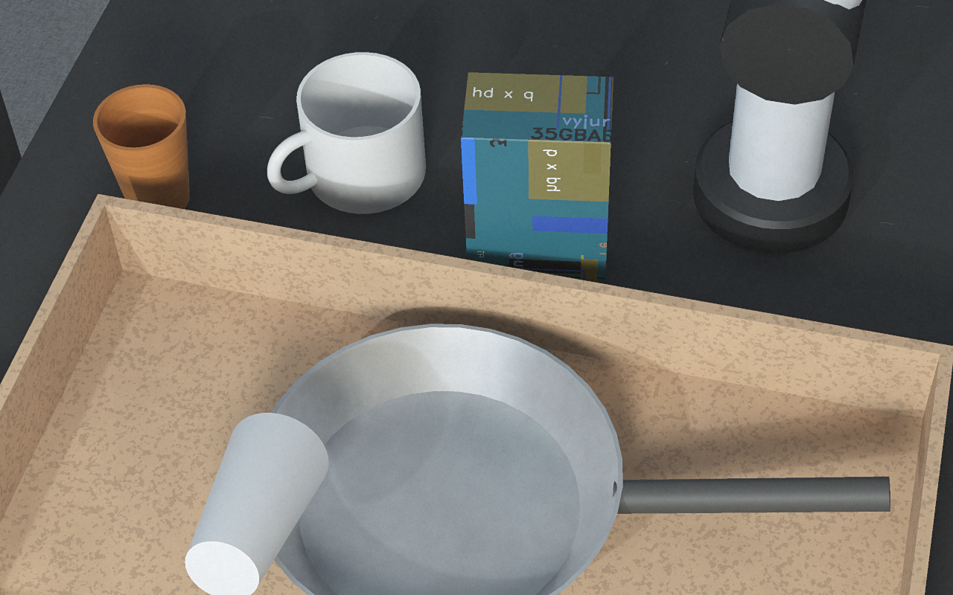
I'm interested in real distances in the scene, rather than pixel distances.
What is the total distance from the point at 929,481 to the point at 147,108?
62.8 centimetres

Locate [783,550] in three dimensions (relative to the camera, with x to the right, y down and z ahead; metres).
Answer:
(0.199, 0.164, 1.214)

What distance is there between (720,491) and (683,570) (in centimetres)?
6.5

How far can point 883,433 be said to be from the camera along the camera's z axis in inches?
49.99

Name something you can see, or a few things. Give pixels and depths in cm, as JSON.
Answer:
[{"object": "pan", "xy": [484, 471], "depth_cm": 125.5}, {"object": "cup", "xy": [144, 127], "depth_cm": 140.4}]

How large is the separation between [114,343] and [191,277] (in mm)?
75

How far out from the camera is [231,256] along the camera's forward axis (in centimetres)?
133.4

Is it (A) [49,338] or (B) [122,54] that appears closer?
(A) [49,338]

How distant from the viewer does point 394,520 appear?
1232mm

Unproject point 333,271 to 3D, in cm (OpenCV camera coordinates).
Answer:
(-10.1, -1.8, 131.7)

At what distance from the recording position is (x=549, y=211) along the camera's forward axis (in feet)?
4.149

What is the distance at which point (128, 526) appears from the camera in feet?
4.068

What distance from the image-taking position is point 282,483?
3.713 feet

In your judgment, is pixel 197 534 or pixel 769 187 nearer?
pixel 197 534

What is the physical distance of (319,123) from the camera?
4.715 ft

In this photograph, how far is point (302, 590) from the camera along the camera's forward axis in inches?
47.45

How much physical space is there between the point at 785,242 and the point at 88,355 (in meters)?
0.507
